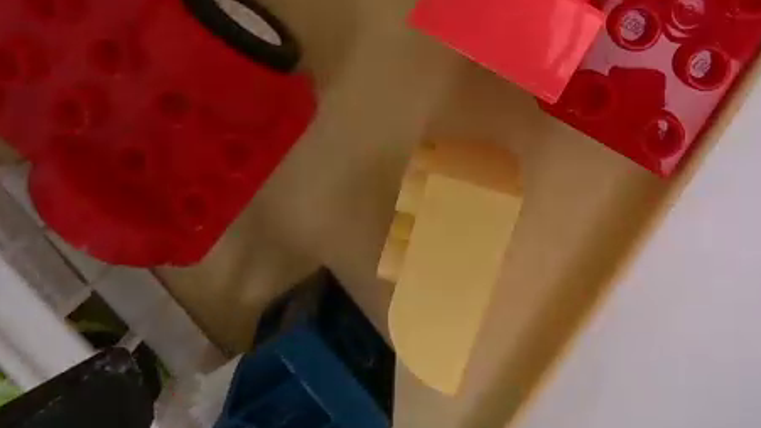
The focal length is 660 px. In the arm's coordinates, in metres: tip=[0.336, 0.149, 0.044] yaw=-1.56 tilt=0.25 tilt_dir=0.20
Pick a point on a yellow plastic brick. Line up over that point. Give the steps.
Yellow plastic brick: at (459, 203)
Going straight down, the gripper lands at: (469, 274)
Gap right in the image ~ -0.002 m
Gap up in the image ~ 0.015 m
Image right, in the arm's axes = (cos(yaw), sin(yaw)) = (cos(-1.56), sin(-1.56)) = (0.011, -1.000)
Image up, in the arm's axes = (-sin(yaw), cos(yaw)) = (1.000, 0.011)
Move = gap right * image right + gap up * image up = -0.002 * (0.011, -1.000) + 0.015 * (1.000, 0.011) = (0.015, 0.002) m
New position = tip + move = (0.336, 0.149) + (0.015, 0.002) = (0.351, 0.151) m
Distance to move = sqrt(0.015**2 + 0.002**2) = 0.015 m
Already lined up (within 0.02 m)? 0.015 < 0.02, so yes
